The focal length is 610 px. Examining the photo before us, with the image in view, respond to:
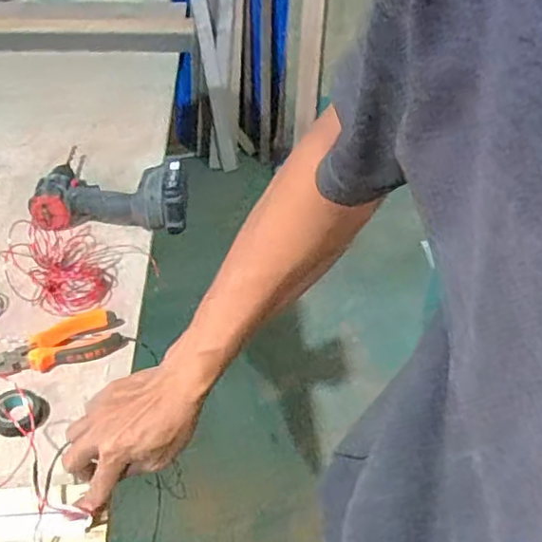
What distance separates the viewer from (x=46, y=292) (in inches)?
30.74

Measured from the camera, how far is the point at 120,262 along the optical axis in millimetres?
870

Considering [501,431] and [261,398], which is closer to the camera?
[501,431]

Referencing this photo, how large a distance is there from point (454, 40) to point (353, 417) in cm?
181.6

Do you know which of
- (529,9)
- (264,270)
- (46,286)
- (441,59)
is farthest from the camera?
(46,286)

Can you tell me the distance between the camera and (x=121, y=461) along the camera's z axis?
503mm

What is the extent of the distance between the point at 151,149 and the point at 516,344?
1064 millimetres

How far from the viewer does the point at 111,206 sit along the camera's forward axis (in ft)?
3.086

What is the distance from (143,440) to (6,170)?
797mm

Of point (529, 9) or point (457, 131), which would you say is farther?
point (457, 131)

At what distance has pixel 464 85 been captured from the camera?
230 millimetres

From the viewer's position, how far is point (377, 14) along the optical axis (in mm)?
272

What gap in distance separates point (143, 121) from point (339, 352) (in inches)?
41.46

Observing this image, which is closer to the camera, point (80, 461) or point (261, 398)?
point (80, 461)

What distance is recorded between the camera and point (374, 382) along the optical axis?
203.5 cm

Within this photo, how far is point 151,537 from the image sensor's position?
147.7 cm

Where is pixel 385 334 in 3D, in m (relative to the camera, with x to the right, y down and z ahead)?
(0.374, 0.214, 2.090)

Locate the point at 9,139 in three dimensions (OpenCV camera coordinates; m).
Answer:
(-0.552, -0.279, 1.248)

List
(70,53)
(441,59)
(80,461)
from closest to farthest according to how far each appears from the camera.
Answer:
(441,59)
(80,461)
(70,53)

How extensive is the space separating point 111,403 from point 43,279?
1.142ft

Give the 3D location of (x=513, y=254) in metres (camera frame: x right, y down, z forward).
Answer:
(0.076, -0.005, 0.207)

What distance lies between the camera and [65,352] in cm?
69.2

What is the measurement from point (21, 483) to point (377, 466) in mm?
385
